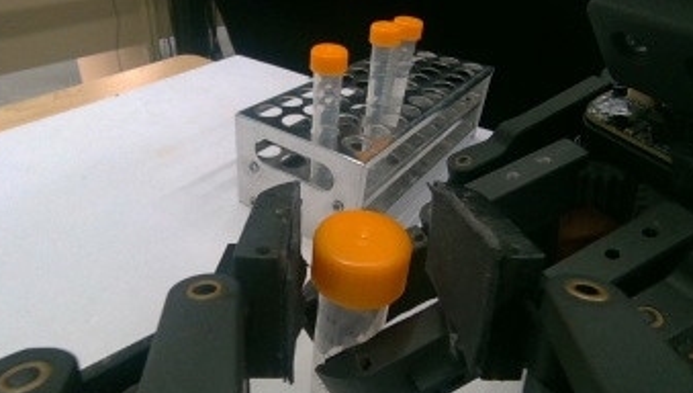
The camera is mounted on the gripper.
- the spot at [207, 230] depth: 30.5cm
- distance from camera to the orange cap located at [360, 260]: 8.9cm
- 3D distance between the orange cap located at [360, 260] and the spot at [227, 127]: 37.7cm
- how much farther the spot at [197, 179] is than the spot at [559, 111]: 21.4cm
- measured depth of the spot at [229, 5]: 145.1cm
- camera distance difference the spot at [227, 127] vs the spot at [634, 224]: 33.7cm
